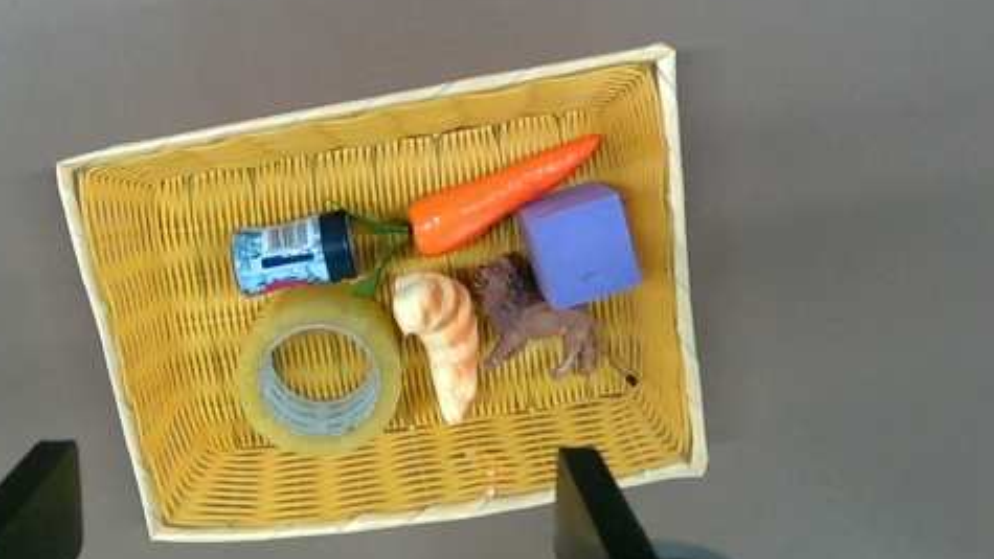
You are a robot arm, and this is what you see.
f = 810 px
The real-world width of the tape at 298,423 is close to 11.0 centimeters.
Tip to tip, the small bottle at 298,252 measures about 7.9 centimeters.
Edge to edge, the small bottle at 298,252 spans 4.2 centimeters.
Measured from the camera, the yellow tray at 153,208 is 57.3 centimeters away.
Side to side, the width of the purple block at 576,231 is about 6.5 centimeters.
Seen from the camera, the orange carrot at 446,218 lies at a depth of 53.6 centimeters.
